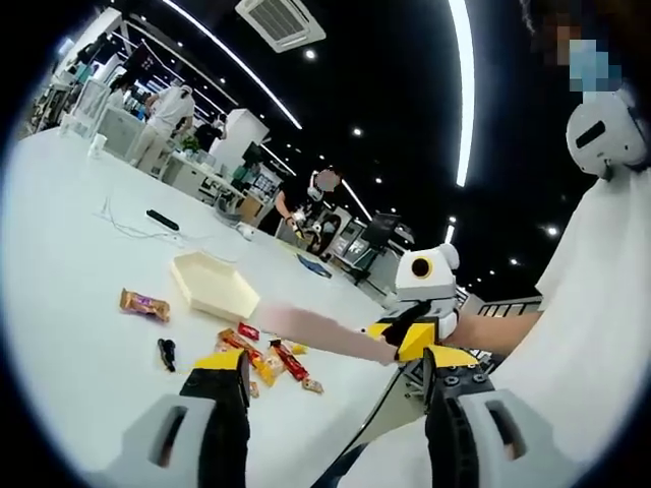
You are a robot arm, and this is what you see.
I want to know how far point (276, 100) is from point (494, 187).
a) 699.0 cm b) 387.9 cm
b)
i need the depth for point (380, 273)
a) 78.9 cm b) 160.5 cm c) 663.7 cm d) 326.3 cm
c)
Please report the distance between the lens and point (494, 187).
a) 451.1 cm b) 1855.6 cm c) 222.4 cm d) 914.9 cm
c)
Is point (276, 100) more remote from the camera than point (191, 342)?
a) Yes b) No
a)
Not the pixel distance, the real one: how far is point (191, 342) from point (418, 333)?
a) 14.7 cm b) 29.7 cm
b)
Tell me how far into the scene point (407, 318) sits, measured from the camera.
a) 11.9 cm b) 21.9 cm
b)
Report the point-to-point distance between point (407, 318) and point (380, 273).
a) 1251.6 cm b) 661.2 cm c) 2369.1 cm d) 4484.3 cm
b)
